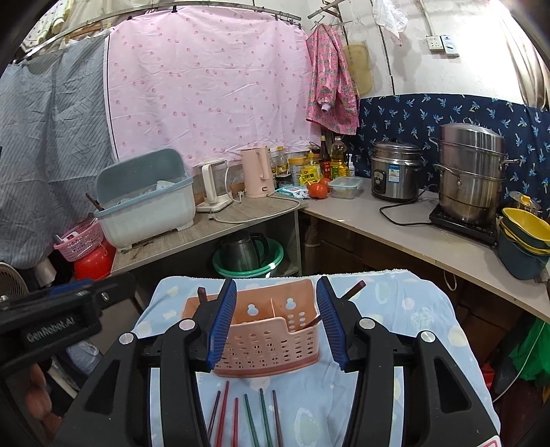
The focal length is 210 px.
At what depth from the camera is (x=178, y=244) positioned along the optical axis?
0.663 m

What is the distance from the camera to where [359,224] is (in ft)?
2.306

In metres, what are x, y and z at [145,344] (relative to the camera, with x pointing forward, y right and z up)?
(0.068, -0.055, -0.048)

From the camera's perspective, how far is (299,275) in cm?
107.9

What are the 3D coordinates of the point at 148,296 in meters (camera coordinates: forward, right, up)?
(0.739, -0.529, -0.270)

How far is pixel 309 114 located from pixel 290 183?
0.426m

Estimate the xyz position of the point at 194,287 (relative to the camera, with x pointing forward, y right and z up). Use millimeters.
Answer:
(520, -215, -148)

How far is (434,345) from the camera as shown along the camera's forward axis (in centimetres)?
5.6

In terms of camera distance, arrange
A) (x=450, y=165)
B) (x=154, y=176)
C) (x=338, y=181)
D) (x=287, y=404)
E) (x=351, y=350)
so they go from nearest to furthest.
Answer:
1. (x=351, y=350)
2. (x=287, y=404)
3. (x=450, y=165)
4. (x=154, y=176)
5. (x=338, y=181)

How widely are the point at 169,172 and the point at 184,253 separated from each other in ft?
1.384

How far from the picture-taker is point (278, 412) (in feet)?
0.759

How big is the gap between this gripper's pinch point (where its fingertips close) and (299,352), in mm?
223

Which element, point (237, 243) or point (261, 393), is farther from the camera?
point (237, 243)

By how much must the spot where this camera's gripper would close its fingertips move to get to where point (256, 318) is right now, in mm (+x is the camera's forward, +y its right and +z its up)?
(191, -33, -104)

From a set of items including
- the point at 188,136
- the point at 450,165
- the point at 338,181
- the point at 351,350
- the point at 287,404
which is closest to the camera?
the point at 351,350

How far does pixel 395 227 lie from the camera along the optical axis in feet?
2.130

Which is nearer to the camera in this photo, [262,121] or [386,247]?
[386,247]

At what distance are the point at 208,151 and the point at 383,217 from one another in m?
0.838

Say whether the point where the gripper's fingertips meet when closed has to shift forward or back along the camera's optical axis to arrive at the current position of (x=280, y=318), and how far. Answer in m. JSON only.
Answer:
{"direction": "forward", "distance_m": 0.113}

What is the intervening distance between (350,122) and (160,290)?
1.279 meters

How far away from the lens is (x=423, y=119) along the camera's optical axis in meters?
0.762

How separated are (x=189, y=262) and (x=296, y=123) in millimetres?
1017

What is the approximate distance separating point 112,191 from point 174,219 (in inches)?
13.44

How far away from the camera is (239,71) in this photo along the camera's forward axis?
88.0 cm

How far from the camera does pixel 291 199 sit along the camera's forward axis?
940 millimetres

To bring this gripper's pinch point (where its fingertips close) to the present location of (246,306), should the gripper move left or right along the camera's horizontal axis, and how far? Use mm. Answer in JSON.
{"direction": "left", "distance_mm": 46}

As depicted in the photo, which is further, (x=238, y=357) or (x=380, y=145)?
(x=380, y=145)
